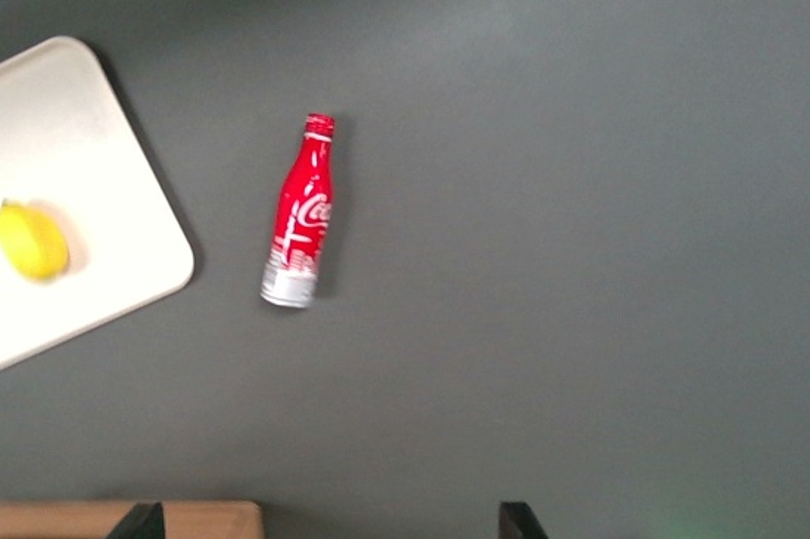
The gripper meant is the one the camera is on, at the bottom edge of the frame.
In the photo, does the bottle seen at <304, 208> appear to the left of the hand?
yes

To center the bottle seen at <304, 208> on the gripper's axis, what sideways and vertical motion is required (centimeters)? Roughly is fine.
Move the gripper 5 centimeters left and 11 centimeters up.

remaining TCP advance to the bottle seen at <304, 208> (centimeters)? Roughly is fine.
It's 40 centimeters.

